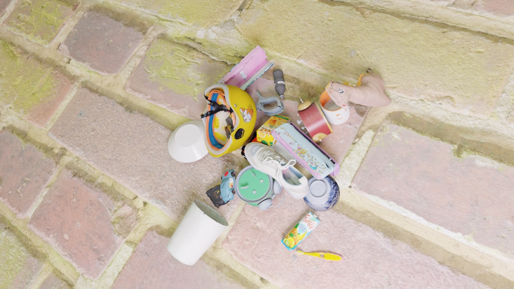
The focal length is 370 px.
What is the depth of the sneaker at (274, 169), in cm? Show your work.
Edges: (246, 144), (308, 192)
Real span parallel to the image plane ≈ 23.0 cm
Span in the image = √((308 − 246)² + (192 − 144)²) = 78 px
Depth = focal length × real span / span in the image = 370 × 23.0 / 78 = 109.1 cm
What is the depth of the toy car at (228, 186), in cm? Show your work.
Edges: (228, 170), (226, 203)
Real span parallel to the image plane ≈ 10.4 cm
Span in the image = √((228 − 226)² + (203 − 170)²) = 33 px
Depth = focal length × real span / span in the image = 370 × 10.4 / 33 = 116.6 cm
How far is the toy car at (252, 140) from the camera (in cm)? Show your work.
Edges: (243, 157), (262, 141)
Real span parallel to the image plane ≈ 8.0 cm
Span in the image = √((262 − 243)² + (157 − 141)²) = 25 px
Depth = focal length × real span / span in the image = 370 × 8.0 / 25 = 118.4 cm
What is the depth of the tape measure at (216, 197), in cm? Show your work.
Edges: (212, 187), (221, 205)
Real span parallel to the image plane ≈ 6.6 cm
Span in the image = √((221 − 212)² + (205 − 187)²) = 20 px
Depth = focal length × real span / span in the image = 370 × 6.6 / 20 = 122.1 cm
